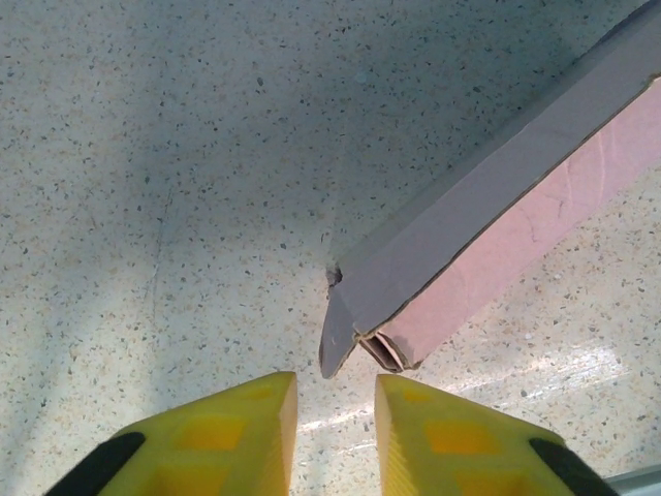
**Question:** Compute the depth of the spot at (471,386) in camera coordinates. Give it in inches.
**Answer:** 9.8 in

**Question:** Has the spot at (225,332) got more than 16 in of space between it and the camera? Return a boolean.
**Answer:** false

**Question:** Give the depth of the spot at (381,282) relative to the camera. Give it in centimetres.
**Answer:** 10.9 cm

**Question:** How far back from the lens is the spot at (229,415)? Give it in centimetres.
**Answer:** 7.0 cm

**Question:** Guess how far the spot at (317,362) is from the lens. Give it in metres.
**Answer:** 0.252 m

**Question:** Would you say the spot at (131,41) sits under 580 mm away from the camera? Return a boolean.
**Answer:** true

